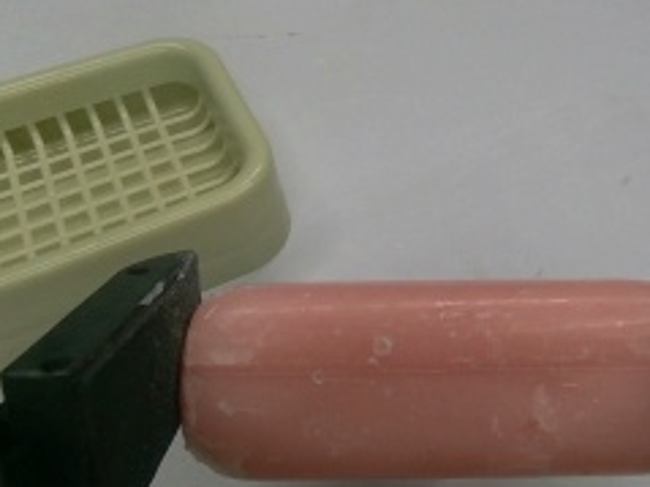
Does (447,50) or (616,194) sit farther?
(447,50)

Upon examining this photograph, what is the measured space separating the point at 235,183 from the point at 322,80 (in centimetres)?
9.4

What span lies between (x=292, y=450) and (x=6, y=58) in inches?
9.89

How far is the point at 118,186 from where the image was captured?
0.19 m

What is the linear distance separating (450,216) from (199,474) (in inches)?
4.38

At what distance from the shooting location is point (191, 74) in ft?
0.69

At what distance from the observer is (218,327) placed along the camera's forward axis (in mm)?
84

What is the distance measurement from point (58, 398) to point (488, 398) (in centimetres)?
5.2

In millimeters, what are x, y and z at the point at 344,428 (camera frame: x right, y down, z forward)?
(3, 25, 79)

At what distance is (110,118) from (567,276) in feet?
0.55

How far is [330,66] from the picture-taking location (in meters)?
0.25

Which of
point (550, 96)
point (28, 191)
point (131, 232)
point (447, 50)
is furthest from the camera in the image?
point (447, 50)

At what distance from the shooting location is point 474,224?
19.6 centimetres

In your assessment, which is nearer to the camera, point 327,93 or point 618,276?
point 618,276

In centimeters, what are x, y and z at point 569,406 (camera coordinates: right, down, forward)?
(3.3, 2.2, 7.6)

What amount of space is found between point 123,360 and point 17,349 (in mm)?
119

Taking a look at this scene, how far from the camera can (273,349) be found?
3.20 inches

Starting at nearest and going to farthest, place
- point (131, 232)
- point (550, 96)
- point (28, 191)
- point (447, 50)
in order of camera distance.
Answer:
1. point (131, 232)
2. point (28, 191)
3. point (550, 96)
4. point (447, 50)

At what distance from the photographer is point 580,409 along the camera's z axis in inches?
3.01

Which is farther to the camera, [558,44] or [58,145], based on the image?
[558,44]

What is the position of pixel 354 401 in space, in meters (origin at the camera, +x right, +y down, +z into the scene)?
(0.004, 0.021, 0.079)

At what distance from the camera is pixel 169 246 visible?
0.553 ft

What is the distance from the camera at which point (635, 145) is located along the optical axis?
0.702 ft
